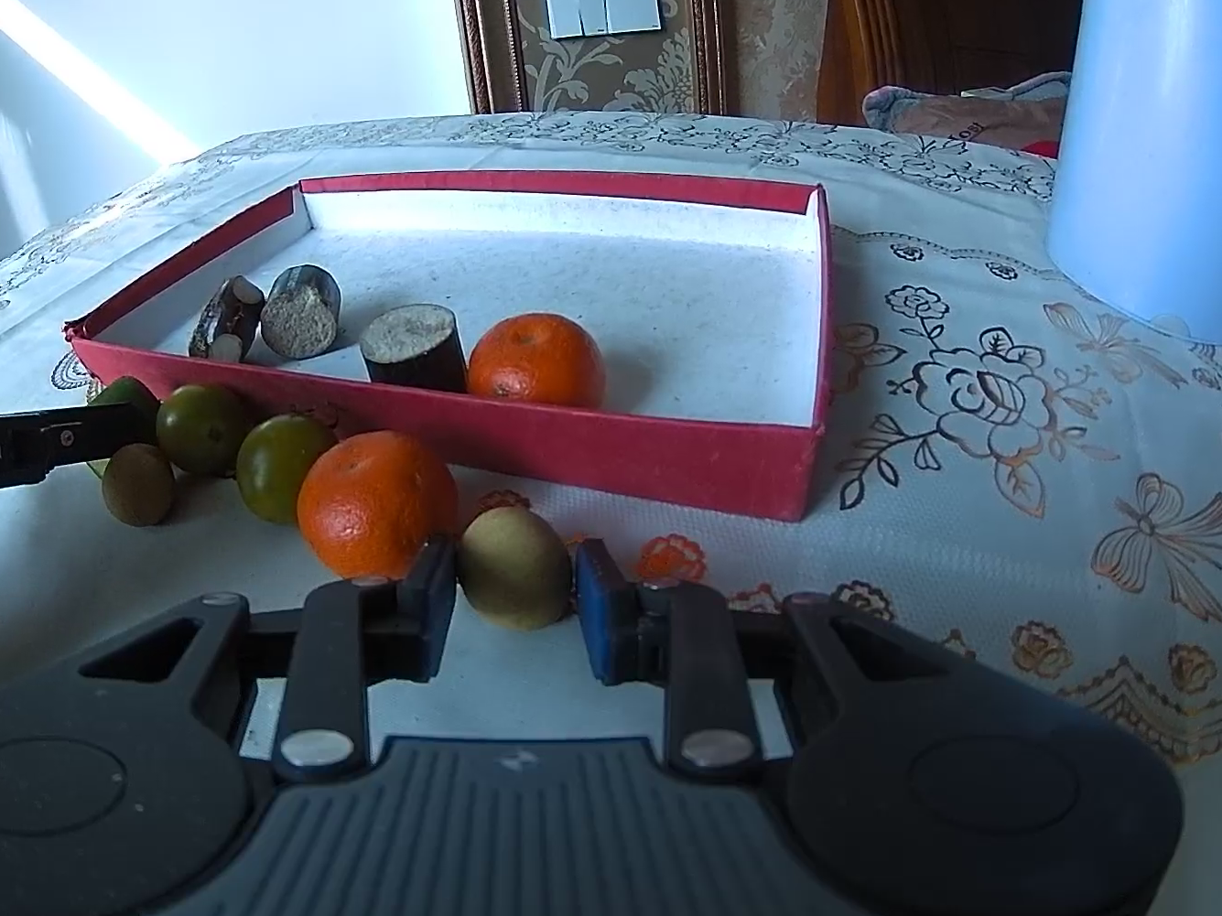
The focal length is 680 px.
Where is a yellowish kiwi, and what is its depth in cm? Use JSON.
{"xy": [515, 572], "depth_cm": 13.3}
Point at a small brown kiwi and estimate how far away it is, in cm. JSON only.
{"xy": [140, 485], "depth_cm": 20.2}
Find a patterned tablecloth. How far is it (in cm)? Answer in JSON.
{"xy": [996, 448], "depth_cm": 18.5}
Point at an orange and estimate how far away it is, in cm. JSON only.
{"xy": [535, 359], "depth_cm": 20.6}
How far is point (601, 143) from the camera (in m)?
0.522
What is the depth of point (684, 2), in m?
0.917
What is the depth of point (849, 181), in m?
0.400
